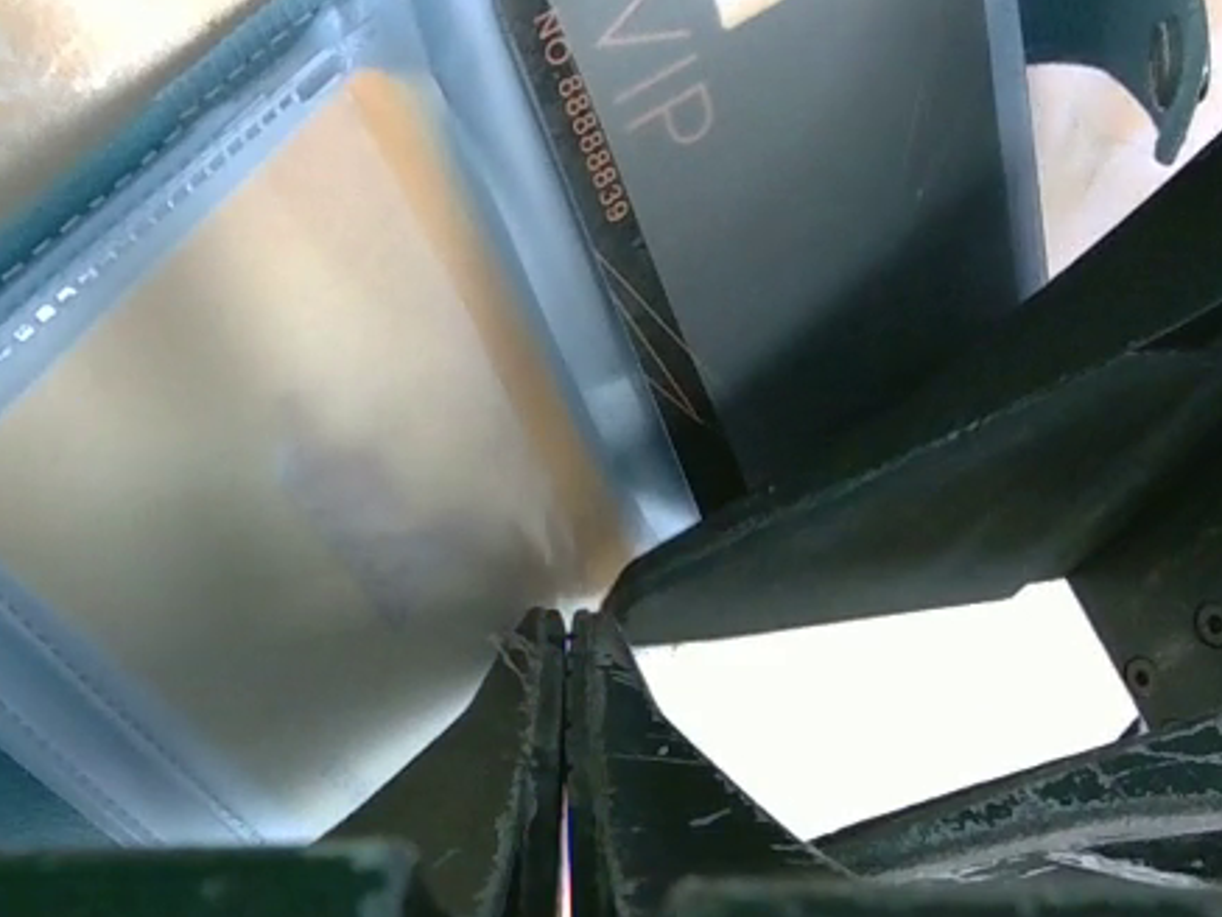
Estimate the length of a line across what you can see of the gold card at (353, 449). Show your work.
True size ≈ 5.6 cm
Endpoints: (123, 669), (514, 297)
Size in pixels = √((514 − 123)² + (669 − 297)²) = 540 px
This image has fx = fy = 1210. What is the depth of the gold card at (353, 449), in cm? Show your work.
Distance from the camera = focal length × true size ÷ size in pixels = 1210 × 5.6 ÷ 540 = 12.5 cm
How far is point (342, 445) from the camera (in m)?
0.12
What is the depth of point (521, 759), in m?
0.10
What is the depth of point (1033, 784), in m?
0.12
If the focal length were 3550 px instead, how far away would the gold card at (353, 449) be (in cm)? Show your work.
Distance from the camera = focal length × true size ÷ size in pixels = 3550 × 5.6 ÷ 540 = 36.8 cm
